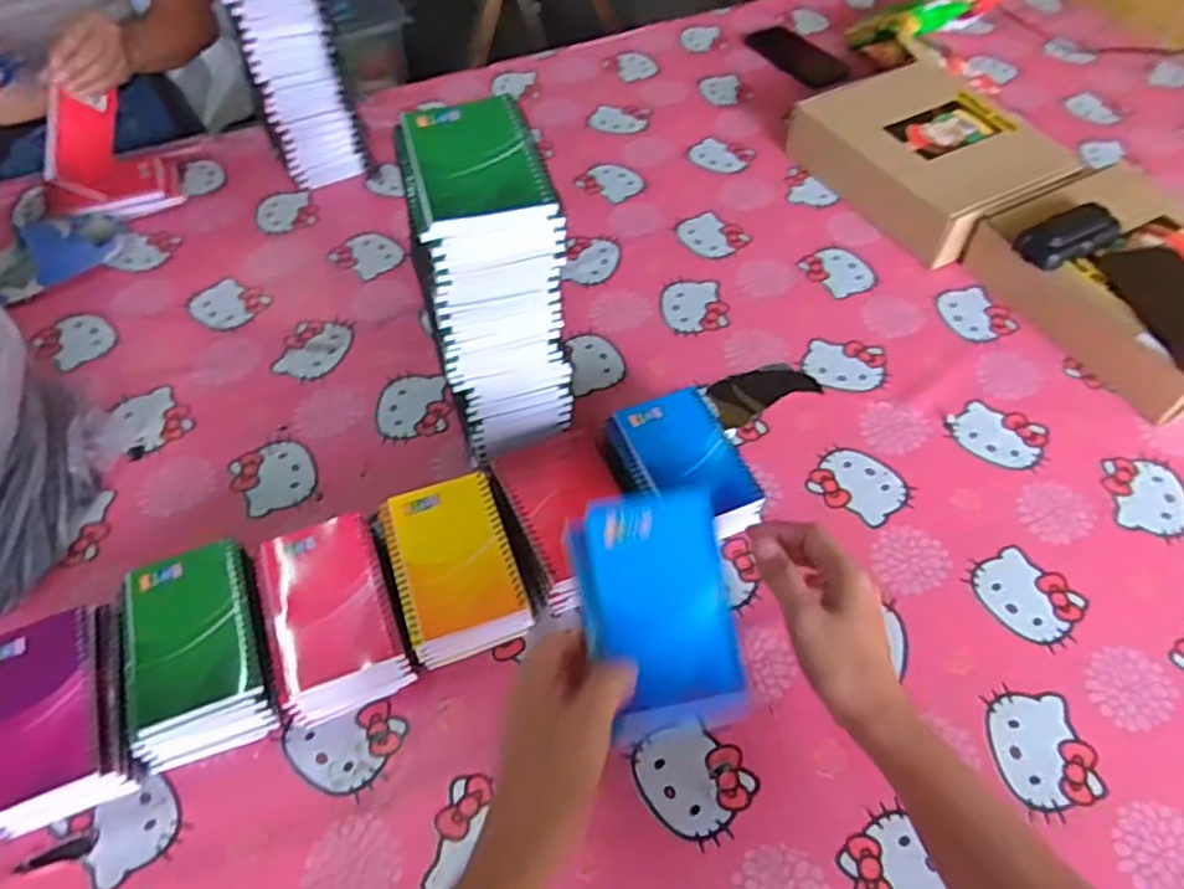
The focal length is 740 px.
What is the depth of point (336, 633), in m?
0.54
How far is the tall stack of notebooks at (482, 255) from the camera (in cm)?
60.5
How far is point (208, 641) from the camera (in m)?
0.53
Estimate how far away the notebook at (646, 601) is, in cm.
45.7
